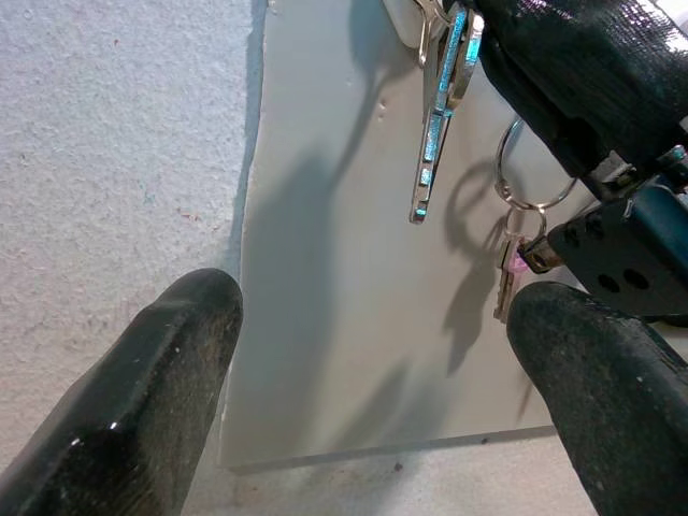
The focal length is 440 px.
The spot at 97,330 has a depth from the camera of 15 cm.
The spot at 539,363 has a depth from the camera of 9 cm.
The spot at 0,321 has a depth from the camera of 14 cm.
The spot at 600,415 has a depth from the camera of 7 cm.
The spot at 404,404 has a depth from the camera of 21 cm.
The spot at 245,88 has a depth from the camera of 14 cm.
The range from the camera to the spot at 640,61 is 10 cm.
